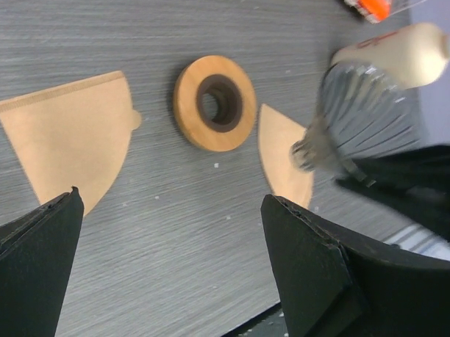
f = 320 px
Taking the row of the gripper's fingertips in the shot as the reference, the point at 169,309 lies below it.
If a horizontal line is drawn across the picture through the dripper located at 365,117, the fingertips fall below it.
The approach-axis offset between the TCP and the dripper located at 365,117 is 94 mm.
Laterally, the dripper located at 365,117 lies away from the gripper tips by 141 mm to the right.
